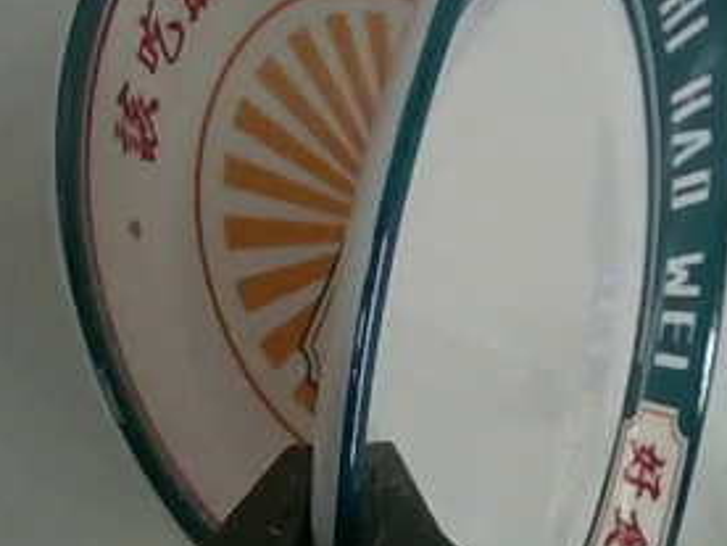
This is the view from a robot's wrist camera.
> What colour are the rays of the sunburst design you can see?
Orange
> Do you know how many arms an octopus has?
An octopus has eight arms.
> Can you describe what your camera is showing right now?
I see two pieces of white tableware with dark teal rims, one partly covering the other. The one behind has a sunburst design and red Chinese characters, while the one in front has a plain white centre and lettering on its rim. Dark gripper fingertips show at the bottom edge, against a pale background.
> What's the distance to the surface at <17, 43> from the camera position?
approx. 0.205 metres
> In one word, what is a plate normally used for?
Eating
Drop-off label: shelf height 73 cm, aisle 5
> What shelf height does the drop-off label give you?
The label gives a shelf height of 73 cm.
